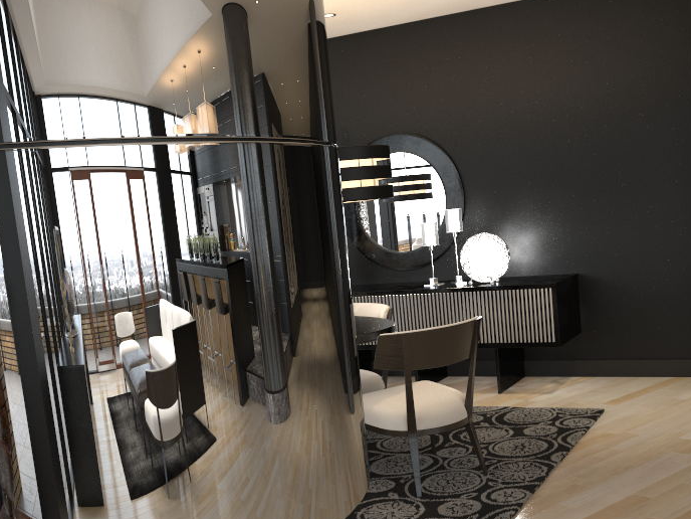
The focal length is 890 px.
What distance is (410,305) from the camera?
253 inches

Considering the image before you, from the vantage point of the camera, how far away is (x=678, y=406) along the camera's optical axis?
5317 mm

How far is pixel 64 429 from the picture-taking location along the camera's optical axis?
3.46 feet

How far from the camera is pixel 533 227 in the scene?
6.56m

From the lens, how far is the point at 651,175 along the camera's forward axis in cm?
613

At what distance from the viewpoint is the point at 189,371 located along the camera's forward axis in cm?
114

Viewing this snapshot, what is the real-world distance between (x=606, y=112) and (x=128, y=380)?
18.6ft

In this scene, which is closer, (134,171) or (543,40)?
(134,171)

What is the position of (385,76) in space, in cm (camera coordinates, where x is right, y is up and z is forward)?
(31, 141, 702)

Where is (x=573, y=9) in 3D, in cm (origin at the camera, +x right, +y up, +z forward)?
(159, 173, 629)

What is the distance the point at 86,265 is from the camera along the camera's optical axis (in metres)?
1.07

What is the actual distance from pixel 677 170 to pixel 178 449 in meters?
5.57

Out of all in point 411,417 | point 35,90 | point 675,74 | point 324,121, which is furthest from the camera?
point 675,74

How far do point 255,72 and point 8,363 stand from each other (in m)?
0.51

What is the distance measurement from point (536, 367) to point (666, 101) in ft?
6.87

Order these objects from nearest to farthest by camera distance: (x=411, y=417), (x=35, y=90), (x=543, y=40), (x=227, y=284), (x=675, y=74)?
(x=35, y=90)
(x=227, y=284)
(x=411, y=417)
(x=675, y=74)
(x=543, y=40)

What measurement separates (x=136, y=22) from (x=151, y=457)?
1.74ft

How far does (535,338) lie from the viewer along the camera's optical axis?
6.00 meters

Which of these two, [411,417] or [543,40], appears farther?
[543,40]

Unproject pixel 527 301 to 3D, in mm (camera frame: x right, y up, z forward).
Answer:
(1243, -284, 6007)

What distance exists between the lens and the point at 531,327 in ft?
19.7

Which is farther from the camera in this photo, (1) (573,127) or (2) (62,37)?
(1) (573,127)

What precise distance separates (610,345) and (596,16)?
2.30 m
